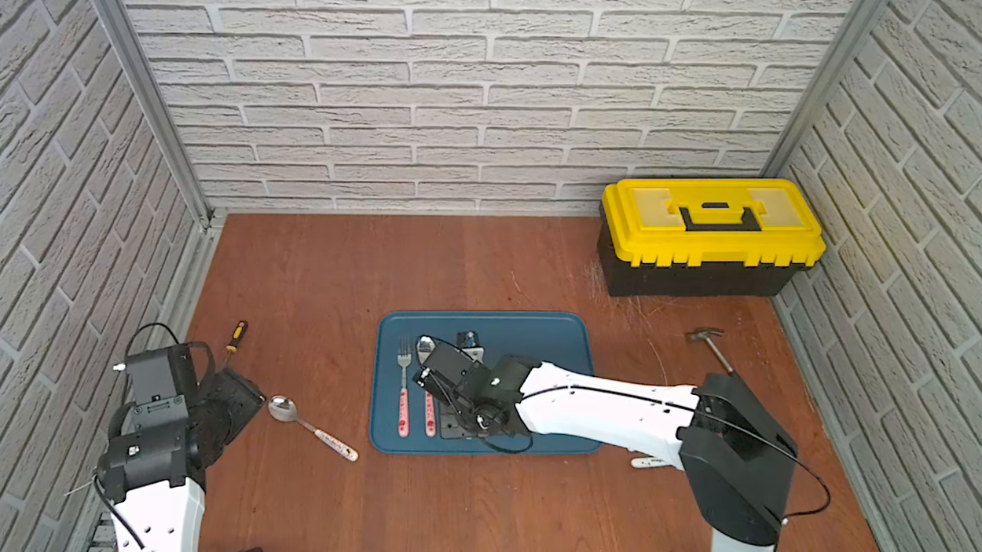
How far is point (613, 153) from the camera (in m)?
1.144
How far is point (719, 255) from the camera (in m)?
0.975
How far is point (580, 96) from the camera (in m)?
1.050
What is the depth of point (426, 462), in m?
0.890
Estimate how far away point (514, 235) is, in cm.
120.5
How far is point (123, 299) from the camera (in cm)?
97.3
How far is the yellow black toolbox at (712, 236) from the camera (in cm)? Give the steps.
Edges: (712, 178), (712, 295)
Physical size ~ 22.0 cm
Apparent size = 295 - 178 = 117 px
Focal length ~ 570 px
Distance = focal length * physical size / apparent size = 570 * 22.0 / 117 = 107.2 cm
